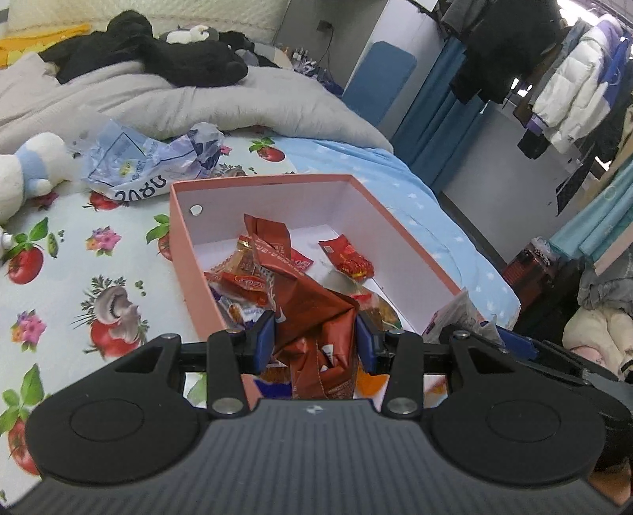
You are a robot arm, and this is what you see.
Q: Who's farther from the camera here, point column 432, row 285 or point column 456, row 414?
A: Farther: point column 432, row 285
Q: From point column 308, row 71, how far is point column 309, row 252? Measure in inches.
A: My estimate is 67.8 inches.
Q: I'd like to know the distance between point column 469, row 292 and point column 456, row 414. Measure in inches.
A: ~24.0 inches
